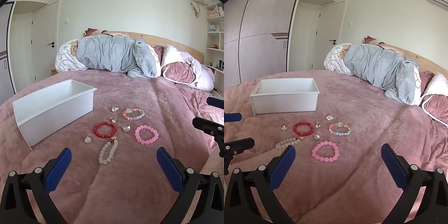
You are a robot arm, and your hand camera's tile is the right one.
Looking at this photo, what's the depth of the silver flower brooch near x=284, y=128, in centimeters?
The camera is 33.0 cm from the silver flower brooch near x=284, y=128.
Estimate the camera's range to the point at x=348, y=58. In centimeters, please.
It's roughly 98.1 cm from the lens.
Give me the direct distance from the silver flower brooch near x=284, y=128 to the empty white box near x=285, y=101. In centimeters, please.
I get 11.4 cm.
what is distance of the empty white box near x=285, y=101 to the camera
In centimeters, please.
It's about 38.8 cm away.
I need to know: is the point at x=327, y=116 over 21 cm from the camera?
Yes.
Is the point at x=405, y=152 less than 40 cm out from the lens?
Yes.
